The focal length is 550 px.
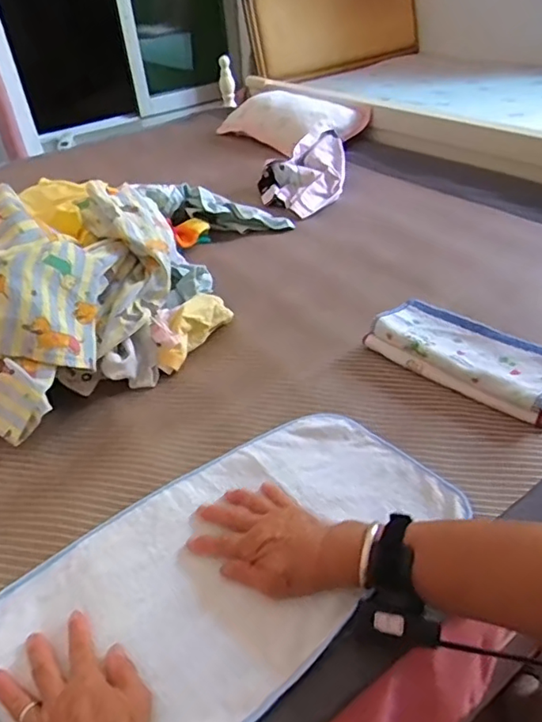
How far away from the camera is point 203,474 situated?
2.146ft

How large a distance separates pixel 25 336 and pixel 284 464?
0.357 metres

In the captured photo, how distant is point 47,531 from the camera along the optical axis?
616 millimetres

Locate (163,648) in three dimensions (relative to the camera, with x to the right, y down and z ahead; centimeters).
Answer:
(-9.7, 26.0, 51.0)

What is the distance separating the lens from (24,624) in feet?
1.750

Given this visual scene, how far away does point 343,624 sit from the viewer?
0.486 metres

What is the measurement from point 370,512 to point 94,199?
0.604 m

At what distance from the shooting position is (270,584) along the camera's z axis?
1.734 ft

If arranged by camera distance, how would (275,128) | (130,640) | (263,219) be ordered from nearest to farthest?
(130,640)
(263,219)
(275,128)

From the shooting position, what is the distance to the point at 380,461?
0.653 m

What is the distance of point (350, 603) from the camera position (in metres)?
0.497

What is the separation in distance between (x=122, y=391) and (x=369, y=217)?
2.145ft

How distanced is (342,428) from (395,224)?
21.76 inches

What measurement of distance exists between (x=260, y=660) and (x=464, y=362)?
0.440 metres

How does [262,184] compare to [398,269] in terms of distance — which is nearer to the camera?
[398,269]

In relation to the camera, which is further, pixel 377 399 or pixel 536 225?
pixel 536 225

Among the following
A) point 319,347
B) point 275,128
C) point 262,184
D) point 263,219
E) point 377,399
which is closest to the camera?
point 377,399

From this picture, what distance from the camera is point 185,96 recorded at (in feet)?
8.107

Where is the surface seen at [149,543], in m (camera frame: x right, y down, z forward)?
(-0.127, 0.192, 0.589)

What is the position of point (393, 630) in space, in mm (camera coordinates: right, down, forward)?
(103, 226, 478)

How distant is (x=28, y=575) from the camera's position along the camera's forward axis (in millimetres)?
564

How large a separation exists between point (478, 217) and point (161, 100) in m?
1.852

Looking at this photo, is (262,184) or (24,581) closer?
(24,581)
